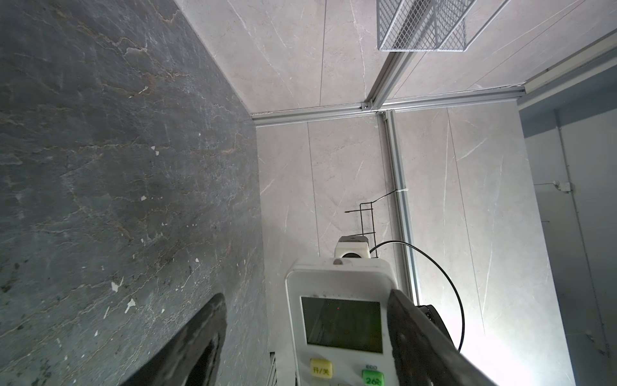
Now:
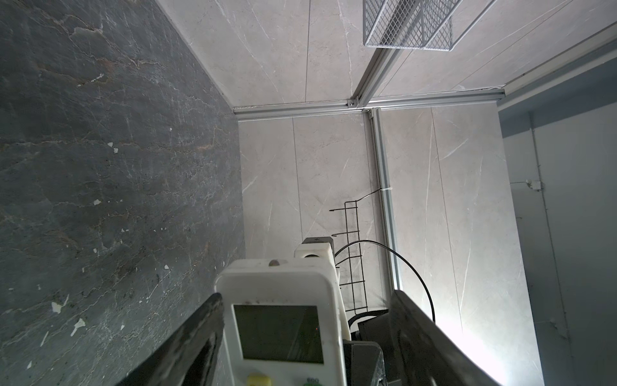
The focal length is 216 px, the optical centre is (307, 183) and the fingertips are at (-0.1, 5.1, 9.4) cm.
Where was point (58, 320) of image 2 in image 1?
[116, 297]
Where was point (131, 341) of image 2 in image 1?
[170, 324]
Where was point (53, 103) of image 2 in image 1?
[112, 112]
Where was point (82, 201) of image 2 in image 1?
[132, 197]
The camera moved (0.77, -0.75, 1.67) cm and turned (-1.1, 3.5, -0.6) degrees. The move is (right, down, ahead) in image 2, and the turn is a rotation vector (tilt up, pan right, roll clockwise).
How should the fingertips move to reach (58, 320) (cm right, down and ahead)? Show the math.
Same point in image 1: (116, 297)
Lens distortion: small
Without the rotation = (116, 297) rotated by (1.1, -3.5, 0.6) degrees = (92, 296)
Parallax in x = 92 − 58 = 34 px
Pixels from centre = 92 − 307 = -215 px
Depth = (focal length × move right − pixels from centre × move ahead) ÷ parallax = (216 × 0.77 − (-215) × 1.67) ÷ 34 = (166.32 − (-359.05)) ÷ 34 = 525.37 ÷ 34 = 15.5 cm
Right of the camera ≈ -17.9 cm
Down from the camera ≈ 9.3 cm
From the fingertips = (right, down, depth) − fingertips = (-17.9, 9.3, 15.5) − (-0.1, 5.1, 9.4) = (-17.8, 4.2, 6.1) cm
Would closing now pinch that exact spot? no
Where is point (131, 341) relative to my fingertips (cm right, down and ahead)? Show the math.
Same point in image 1: (170, 324)
Lens distortion: small
Without the rotation = (170, 324) rotated by (1.1, -3.5, 0.6) degrees = (151, 322)
Parallax in x = 151 − 131 = 20 px
Pixels from centre = 151 − 307 = -156 px
Depth = (focal length × move right − pixels from centre × move ahead) ÷ parallax = (216 × 0.77 − (-156) × 1.67) ÷ 20 = (166.32 − (-260.52)) ÷ 20 = 426.84 ÷ 20 = 21.3 cm
Right of the camera ≈ -17.4 cm
Down from the camera ≈ 14.6 cm
From the fingertips = (right, down, depth) − fingertips = (-17.4, 14.6, 21.3) − (-0.1, 5.1, 9.4) = (-17.3, 9.5, 11.9) cm
Would closing now pinch that exact spot? no
